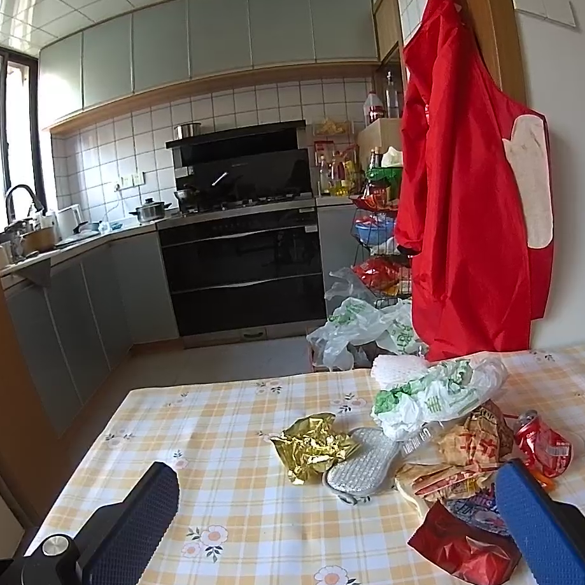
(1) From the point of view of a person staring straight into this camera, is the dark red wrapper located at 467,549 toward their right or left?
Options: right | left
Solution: left
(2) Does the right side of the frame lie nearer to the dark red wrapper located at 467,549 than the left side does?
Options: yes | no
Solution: yes
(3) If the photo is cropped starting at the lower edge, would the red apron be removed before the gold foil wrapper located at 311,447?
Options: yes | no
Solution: no
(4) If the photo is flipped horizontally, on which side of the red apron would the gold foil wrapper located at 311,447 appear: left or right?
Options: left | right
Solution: right
